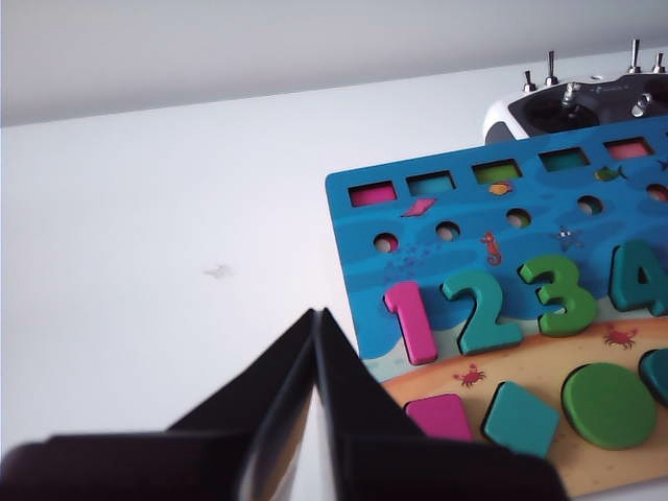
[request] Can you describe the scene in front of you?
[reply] A colourful sea-themed board with chunky number and shape pieces lies on a white surface. Behind it is part of a white and black device with metal switches, and your dark gripper fingers reach in from the bottom of the view.
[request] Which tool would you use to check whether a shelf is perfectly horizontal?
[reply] You would use a spirit level.
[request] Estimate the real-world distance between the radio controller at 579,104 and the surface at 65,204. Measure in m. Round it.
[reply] 0.37
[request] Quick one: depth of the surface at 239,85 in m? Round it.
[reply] 0.48
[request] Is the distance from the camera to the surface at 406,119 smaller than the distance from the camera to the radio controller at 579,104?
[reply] no
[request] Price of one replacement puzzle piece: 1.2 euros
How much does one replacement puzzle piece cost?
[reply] One replacement puzzle piece costs 1.2 euros.
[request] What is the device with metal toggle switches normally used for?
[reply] It is normally used to steer a remote-controlled model or drone by radio.
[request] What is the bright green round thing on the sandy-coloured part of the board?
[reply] It is a circle-shaped puzzle piece.
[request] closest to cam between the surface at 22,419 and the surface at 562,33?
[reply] surface at 22,419
